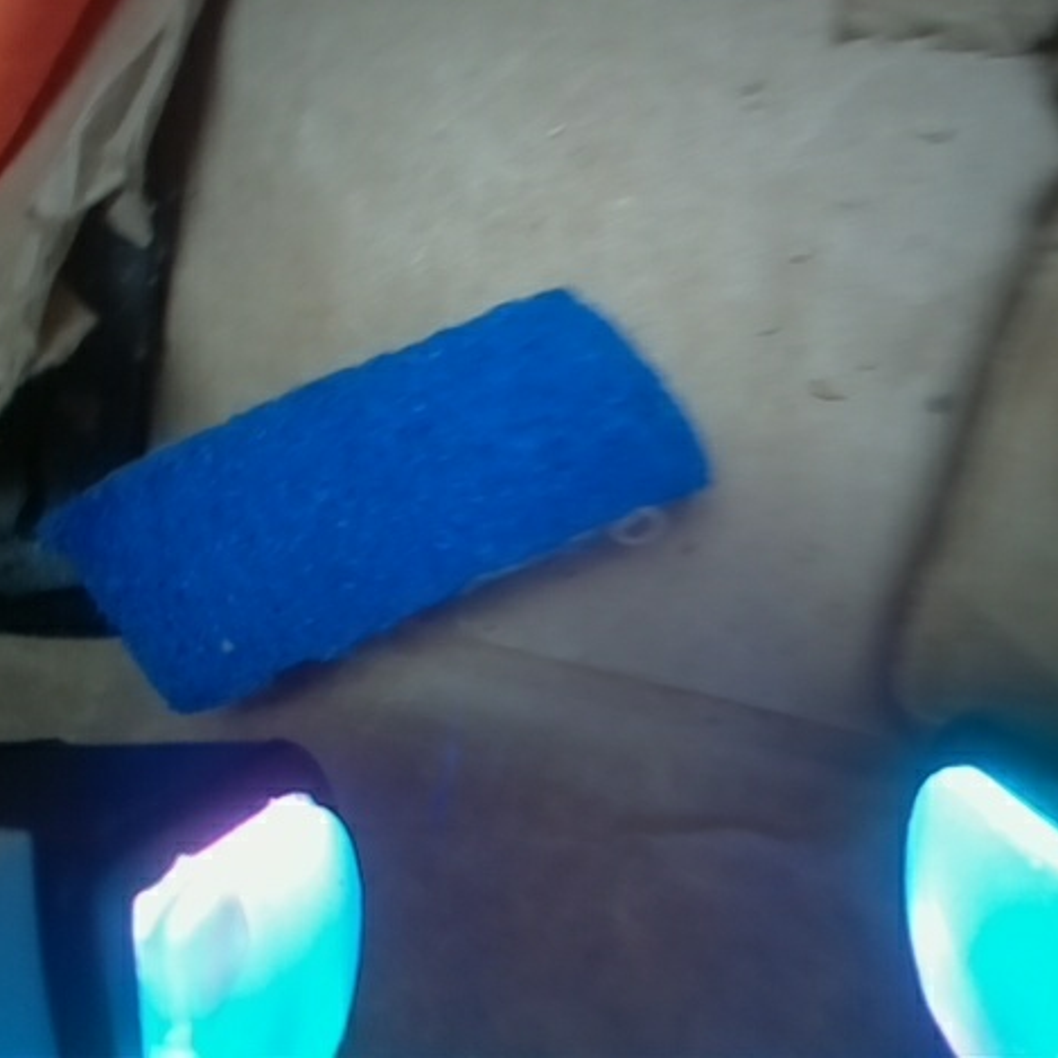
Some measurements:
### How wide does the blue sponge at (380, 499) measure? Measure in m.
0.027 meters

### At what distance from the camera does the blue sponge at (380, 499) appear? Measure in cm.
7.6 centimeters

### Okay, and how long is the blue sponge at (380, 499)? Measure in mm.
66 millimeters

